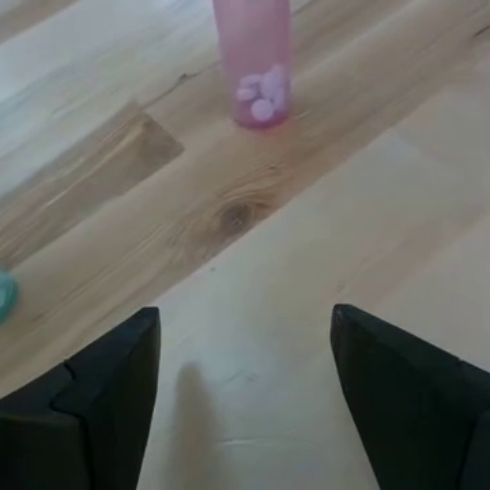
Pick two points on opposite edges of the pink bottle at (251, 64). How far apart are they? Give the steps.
Actual span ≈ 2.3 cm
Edge pixels: (222, 64), (290, 64)
Span in pixels = 290 − 222 = 68 px
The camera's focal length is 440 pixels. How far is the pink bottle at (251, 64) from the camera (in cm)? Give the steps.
Distance = focal length × actual span ÷ span in pixels = 440 × 2.3 ÷ 68 = 14.9 cm
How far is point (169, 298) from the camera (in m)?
0.138
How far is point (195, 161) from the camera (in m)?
0.164
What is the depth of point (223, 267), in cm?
14.0
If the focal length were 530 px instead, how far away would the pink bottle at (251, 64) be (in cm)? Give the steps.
Distance = focal length × actual span ÷ span in pixels = 530 × 2.3 ÷ 68 = 17.9 cm
